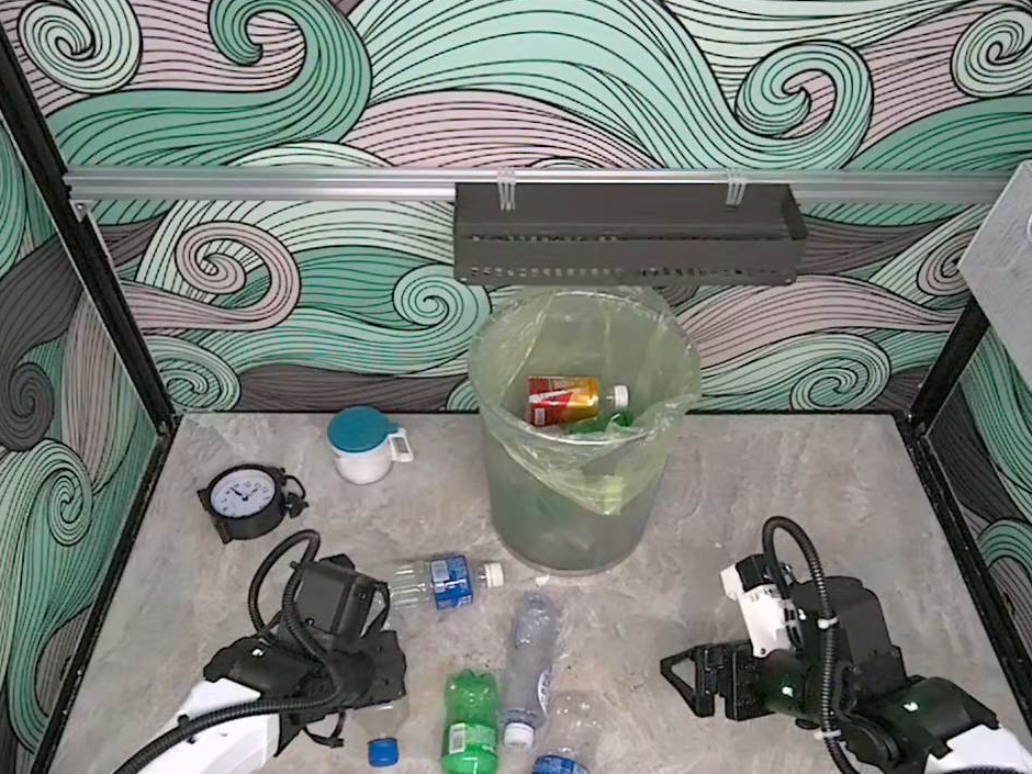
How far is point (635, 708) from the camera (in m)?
0.933
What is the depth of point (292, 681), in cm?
58.4
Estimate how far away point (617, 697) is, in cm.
93.8
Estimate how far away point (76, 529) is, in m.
1.044
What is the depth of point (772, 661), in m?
0.718
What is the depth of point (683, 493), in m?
1.141
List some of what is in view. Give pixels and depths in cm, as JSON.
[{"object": "black round alarm clock", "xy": [244, 501], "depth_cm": 109.3}, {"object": "tall clear bottle white cap", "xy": [539, 629], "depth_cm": 98.3}, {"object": "white mug with teal lid", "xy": [365, 444], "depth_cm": 110.2}]
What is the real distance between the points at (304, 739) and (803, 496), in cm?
77.7
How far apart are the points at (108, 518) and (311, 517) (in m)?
0.286
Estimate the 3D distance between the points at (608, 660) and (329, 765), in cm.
34.6
